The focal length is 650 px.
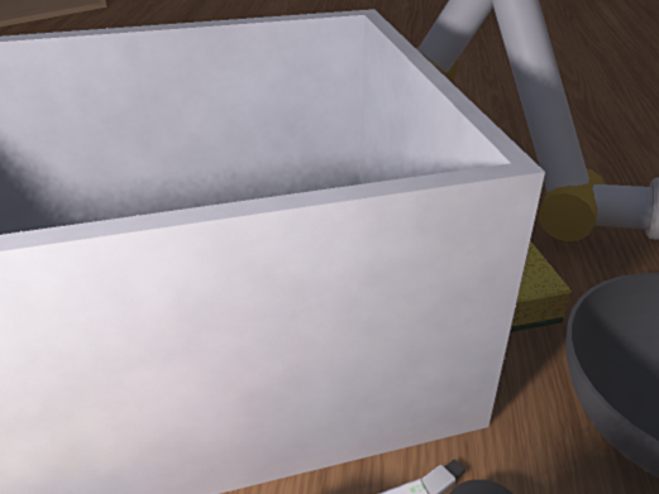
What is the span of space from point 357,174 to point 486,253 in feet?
1.012

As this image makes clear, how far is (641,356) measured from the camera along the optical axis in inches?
20.49

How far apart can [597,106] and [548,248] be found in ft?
1.250

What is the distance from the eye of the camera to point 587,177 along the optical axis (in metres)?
0.622

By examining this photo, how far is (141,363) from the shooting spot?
1.168 ft

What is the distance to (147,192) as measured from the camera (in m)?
0.618

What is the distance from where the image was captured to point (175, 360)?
0.362 metres

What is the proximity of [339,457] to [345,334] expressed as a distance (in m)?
0.119

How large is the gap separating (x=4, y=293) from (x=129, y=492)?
0.173 meters

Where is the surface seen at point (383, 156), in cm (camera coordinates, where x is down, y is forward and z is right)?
(-8.2, 58.0, 4.9)

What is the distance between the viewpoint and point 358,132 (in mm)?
638

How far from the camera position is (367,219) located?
1.110 ft

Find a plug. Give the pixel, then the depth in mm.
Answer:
(443, 479), 439 mm

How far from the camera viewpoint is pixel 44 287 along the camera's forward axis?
0.312 meters

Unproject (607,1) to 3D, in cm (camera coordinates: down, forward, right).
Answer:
(-52.4, 135.1, 59.4)
